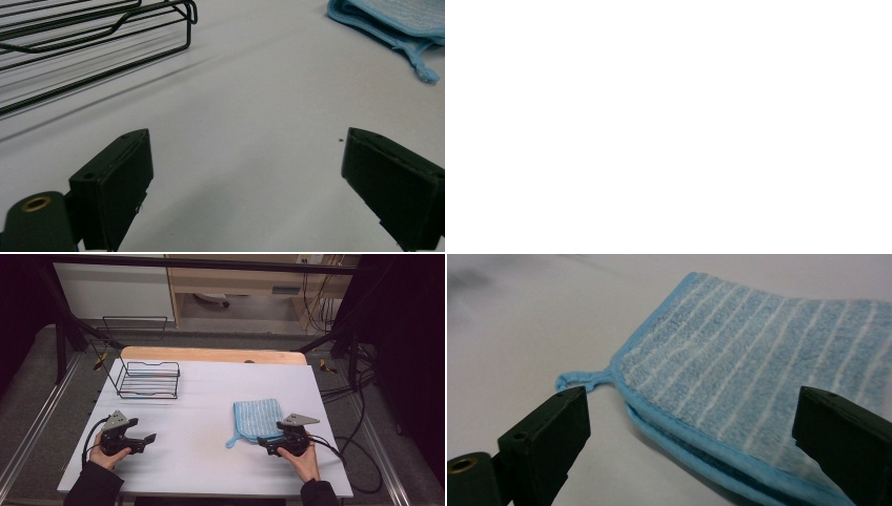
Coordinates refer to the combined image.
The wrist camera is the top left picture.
> Checking: how far is the cloth near (394, 23) from my camera right now? Use mm. Just the number.
257
> Which is closer to the camera if you compare the rack near (90, 36) and point (182, 179)?
point (182, 179)
> Please estimate how far point (138, 95) lies from the rack near (90, 36). Use mm. Just the number.
98
> Is the separation between point (138, 95) and the camera under 400 millimeters? Write 1 for yes and 0 for no.
1
> Range to point (43, 179)? Use mm. Just the number.
135
> If I'm looking through this camera, how far away is point (223, 92)? Use mm. Just the number.
197
